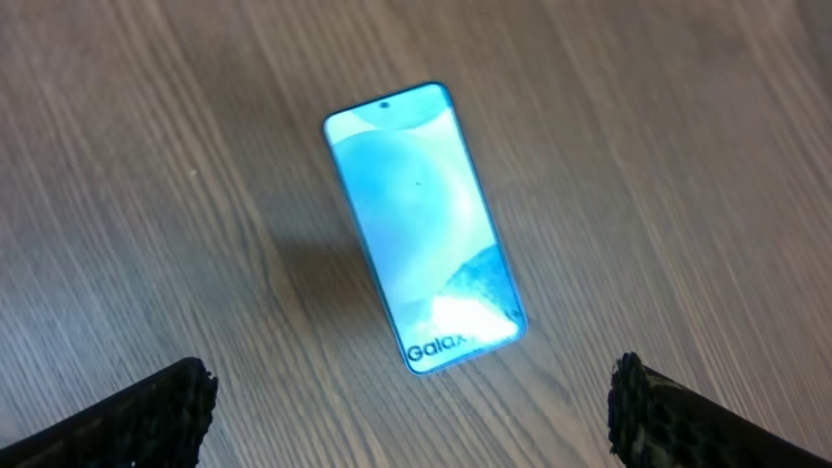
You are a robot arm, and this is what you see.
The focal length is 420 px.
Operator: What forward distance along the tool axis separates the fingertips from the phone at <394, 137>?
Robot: 0.176 metres
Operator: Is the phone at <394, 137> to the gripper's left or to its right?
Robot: left
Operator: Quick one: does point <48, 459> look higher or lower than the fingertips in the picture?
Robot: lower
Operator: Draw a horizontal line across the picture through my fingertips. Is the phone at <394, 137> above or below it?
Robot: above
